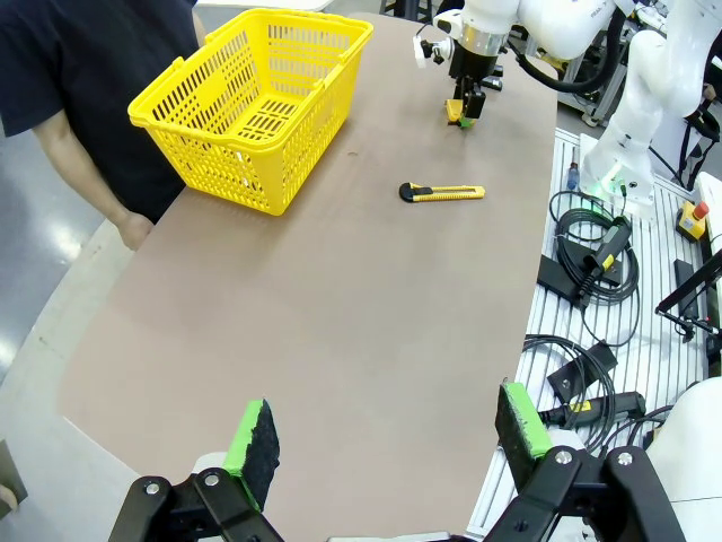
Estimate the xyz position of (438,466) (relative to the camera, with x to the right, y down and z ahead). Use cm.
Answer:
(9.7, 23.5, 45.5)

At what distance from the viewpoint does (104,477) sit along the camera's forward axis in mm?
1136

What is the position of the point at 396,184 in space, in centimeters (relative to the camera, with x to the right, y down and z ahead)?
(6.2, -14.9, 66.8)

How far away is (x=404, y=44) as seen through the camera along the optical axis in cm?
90.8

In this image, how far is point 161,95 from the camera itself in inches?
20.77

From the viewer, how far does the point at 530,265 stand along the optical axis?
23.58 inches

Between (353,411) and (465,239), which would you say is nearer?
(353,411)

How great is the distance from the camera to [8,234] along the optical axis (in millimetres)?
1713

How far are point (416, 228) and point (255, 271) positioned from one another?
253mm

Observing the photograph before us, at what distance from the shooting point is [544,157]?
72.4cm

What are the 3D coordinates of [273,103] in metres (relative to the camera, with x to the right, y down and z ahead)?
(-0.172, -0.343, 0.761)

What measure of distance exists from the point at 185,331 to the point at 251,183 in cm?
22.5

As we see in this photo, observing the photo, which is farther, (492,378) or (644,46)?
(644,46)

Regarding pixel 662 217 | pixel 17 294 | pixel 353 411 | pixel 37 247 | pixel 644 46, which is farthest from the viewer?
pixel 37 247

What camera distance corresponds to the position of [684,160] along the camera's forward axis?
5.375ft

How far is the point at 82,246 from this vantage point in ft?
5.47

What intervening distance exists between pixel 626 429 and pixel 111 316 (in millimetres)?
876

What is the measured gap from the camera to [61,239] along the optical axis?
5.566 feet

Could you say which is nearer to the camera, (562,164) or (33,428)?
(562,164)

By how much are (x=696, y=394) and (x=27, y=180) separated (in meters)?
3.06

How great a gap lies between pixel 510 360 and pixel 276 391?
313mm

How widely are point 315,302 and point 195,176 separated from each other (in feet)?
0.89

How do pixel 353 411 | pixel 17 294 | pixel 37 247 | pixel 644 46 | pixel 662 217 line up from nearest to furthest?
pixel 353 411
pixel 644 46
pixel 662 217
pixel 17 294
pixel 37 247
